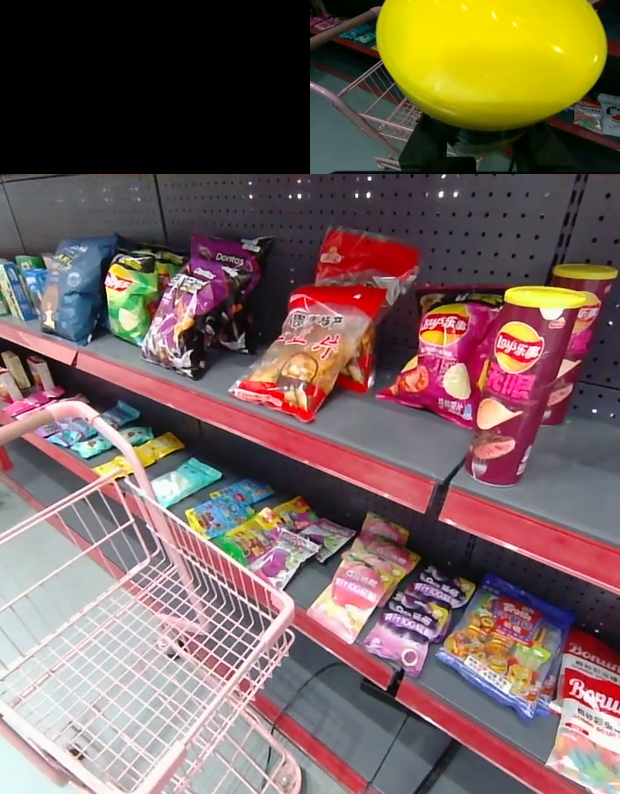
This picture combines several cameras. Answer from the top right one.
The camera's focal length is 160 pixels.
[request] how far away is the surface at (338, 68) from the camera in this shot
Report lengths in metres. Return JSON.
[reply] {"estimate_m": 1.597}
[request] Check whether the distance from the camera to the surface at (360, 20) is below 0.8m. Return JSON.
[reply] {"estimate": true}
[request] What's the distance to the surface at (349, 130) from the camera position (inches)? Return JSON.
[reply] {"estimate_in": 48.3}
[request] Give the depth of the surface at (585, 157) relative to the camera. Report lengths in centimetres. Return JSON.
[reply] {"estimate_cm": 102.3}
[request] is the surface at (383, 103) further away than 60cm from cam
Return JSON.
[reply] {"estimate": true}
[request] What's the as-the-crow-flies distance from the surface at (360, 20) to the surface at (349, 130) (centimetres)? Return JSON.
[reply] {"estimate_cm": 102.9}
